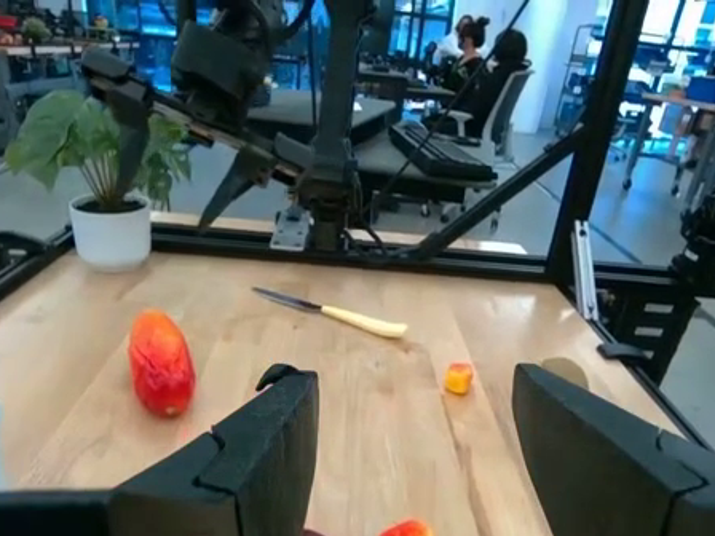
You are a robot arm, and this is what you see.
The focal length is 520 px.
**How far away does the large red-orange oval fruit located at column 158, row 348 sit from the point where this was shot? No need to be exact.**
44 cm

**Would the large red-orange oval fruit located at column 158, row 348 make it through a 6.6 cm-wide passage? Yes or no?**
yes

